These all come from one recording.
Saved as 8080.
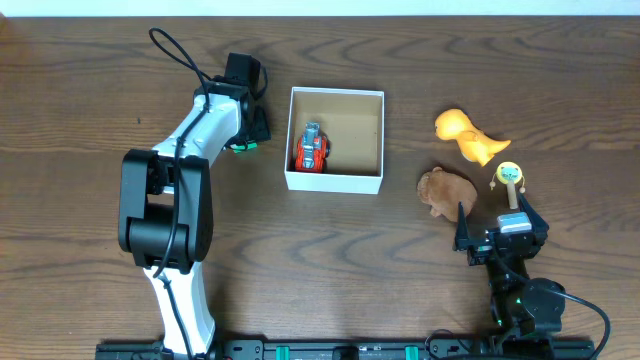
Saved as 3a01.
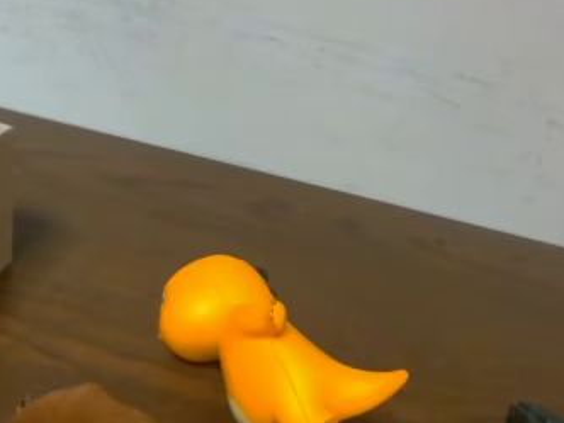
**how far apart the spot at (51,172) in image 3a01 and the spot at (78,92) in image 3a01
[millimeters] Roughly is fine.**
129

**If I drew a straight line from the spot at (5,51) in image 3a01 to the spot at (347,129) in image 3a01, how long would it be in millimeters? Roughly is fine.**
375

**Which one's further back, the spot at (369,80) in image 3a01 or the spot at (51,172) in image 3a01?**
spot at (369,80) in image 3a01

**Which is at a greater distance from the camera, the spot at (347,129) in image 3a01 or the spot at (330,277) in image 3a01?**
spot at (347,129) in image 3a01

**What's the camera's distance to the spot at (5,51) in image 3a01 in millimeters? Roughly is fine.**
574

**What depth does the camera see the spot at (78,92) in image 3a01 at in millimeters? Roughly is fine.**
592

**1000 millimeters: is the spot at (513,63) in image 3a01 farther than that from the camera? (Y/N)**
N.

